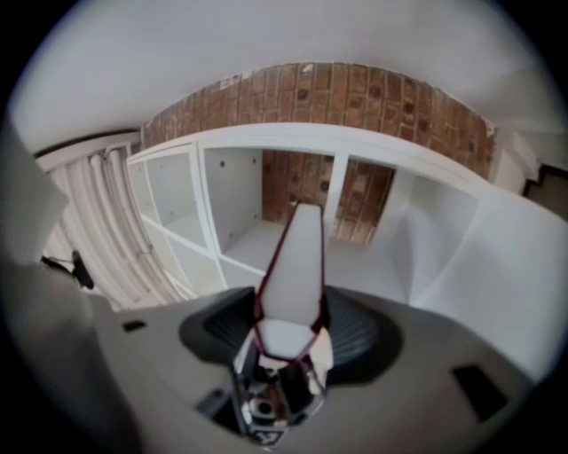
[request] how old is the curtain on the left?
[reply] Can't tell from a photo.
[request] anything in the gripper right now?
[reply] No, it doesn't appear to hold anything.
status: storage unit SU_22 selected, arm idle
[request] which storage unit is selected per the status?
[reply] SU_22
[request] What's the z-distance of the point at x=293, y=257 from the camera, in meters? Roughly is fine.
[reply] Roughly 0.11m from the viewpoint.
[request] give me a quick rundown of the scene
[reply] Fisheye view from above a gripper, facing a white shelving unit with open compartments that look empty. Red-brown brick shows above the unit and through the back of some compartments. A pale curtain hangs on the left.
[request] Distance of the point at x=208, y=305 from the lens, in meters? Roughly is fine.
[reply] It's about 0.06m away.
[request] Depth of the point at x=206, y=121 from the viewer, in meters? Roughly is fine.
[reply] It's roughly 0.48m from the lens.
